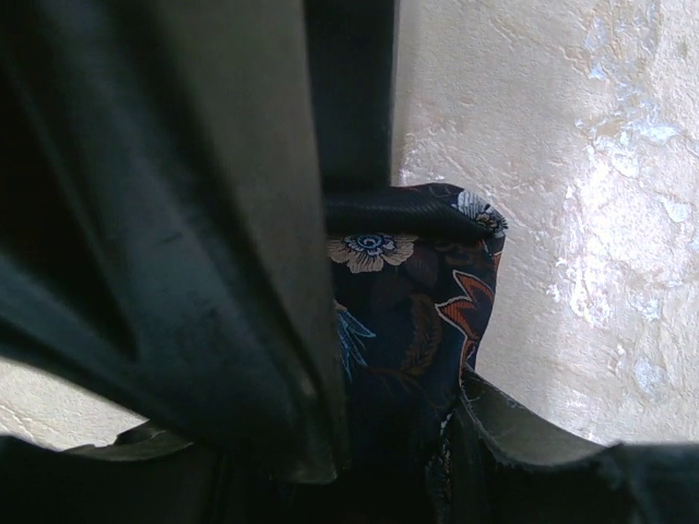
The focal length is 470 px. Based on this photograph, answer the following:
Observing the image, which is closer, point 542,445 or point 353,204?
point 542,445

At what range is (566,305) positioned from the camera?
0.482 feet

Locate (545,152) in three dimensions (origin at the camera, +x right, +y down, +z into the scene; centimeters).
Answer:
(6.4, -3.6, 14.8)

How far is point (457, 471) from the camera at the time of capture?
7.0cm

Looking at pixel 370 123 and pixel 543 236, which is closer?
pixel 370 123

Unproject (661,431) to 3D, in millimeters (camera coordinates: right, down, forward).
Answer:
(100, 55, 143)

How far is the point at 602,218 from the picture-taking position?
14.5cm

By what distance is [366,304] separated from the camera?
11.4 cm

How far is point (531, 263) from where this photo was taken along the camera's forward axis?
14.9 centimetres

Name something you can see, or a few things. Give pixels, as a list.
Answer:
- dark navy floral tie (400, 306)

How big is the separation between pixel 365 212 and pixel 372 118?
0.025 m

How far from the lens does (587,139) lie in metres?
0.146

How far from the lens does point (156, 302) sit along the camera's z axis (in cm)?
5.7

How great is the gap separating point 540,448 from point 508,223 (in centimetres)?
9.9

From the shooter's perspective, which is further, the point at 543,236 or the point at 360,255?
the point at 543,236

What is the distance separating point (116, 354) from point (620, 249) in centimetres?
14.3

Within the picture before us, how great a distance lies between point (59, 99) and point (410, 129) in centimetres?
12.4

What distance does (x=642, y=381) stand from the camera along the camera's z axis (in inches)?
5.65
